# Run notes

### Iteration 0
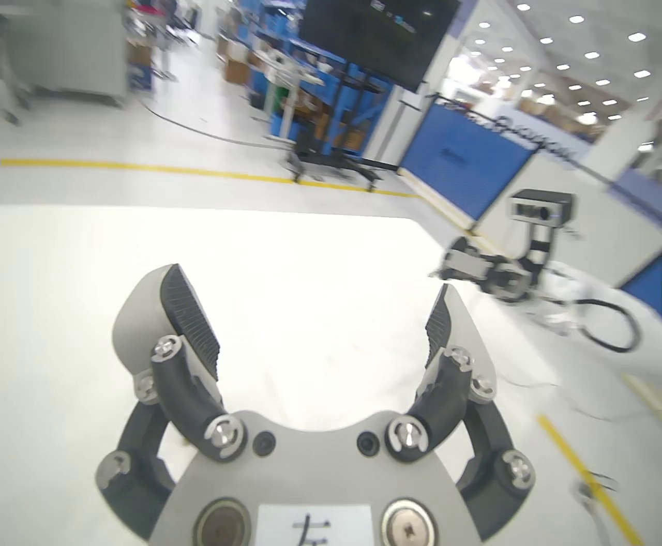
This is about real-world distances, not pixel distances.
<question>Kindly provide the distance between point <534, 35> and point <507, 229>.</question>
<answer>4.50 m</answer>
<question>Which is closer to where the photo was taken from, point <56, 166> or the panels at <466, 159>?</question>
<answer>point <56, 166></answer>
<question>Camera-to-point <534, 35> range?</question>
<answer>3.91 m</answer>

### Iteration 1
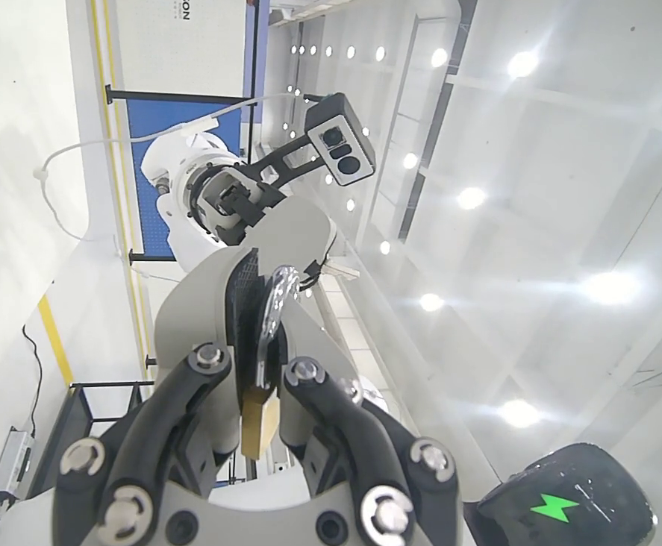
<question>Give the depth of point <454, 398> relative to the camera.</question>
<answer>4.95 m</answer>
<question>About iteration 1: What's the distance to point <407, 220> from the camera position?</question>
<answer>5.81 m</answer>
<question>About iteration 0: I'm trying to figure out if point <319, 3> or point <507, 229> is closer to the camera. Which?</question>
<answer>point <319, 3></answer>
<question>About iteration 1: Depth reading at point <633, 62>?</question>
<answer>3.24 m</answer>
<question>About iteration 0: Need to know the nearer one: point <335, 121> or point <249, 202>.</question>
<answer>point <249, 202></answer>
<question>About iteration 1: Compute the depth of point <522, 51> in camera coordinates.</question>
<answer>4.07 m</answer>
